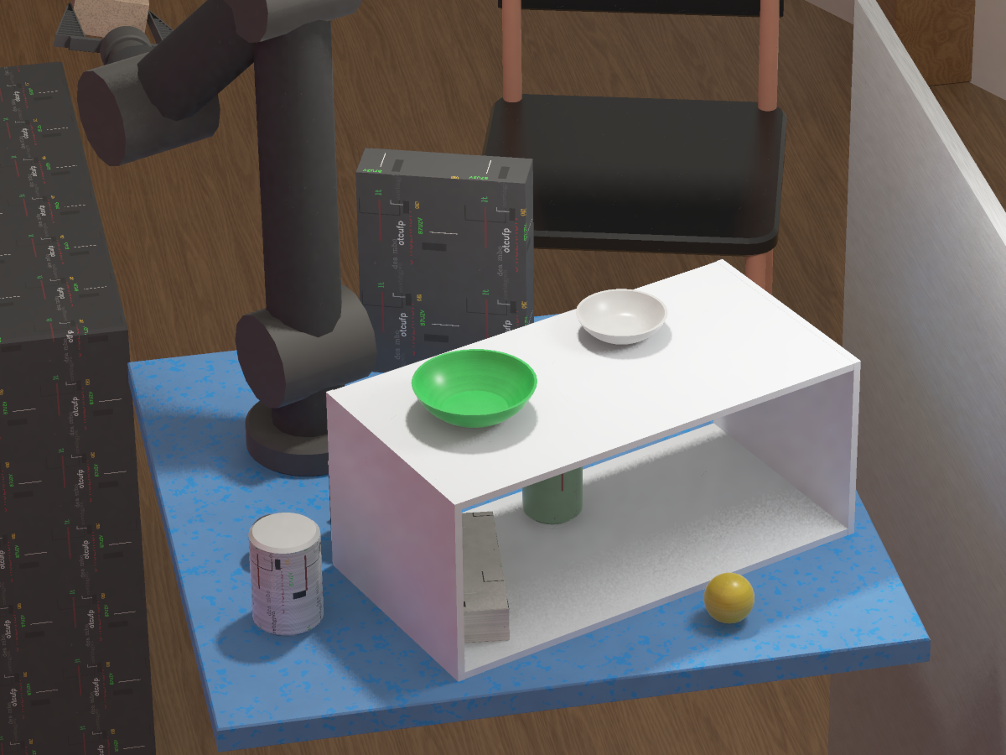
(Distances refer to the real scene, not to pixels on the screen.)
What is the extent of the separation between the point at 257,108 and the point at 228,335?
2215mm

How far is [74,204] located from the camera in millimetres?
5567

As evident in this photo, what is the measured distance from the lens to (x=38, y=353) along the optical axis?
17.380ft

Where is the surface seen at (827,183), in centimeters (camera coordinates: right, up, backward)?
(53.8, 32.2, -713.8)

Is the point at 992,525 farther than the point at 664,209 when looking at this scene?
No

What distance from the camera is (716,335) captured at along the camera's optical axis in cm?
454.8

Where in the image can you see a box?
(483, 580)

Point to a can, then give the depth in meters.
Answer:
(286, 574), 4.417 meters

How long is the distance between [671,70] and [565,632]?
3.147 m

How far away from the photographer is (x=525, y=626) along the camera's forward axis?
445.9 centimetres

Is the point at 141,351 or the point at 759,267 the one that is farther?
the point at 141,351

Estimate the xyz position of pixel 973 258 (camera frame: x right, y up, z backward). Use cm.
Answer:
(49.4, 12.5, -452.1)

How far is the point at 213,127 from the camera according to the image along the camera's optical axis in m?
4.641

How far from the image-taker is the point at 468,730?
230.43 inches

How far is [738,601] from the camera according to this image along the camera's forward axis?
4442 millimetres

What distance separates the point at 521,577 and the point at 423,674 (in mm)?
191

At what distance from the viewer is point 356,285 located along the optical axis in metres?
6.870

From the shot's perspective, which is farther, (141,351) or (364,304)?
(141,351)

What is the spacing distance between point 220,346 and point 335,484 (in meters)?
2.231
